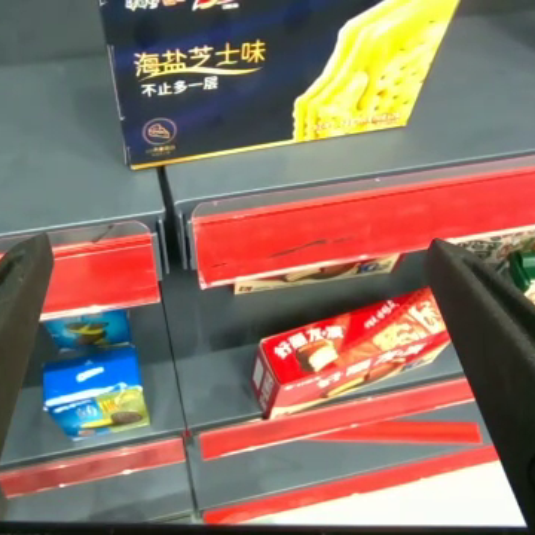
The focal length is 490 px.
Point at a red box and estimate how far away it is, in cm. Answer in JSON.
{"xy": [352, 349], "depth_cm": 52.4}
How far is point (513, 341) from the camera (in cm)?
8.9
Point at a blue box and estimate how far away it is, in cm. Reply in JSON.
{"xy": [95, 406], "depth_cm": 49.9}
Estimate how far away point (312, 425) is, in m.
0.604
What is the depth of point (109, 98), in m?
0.292
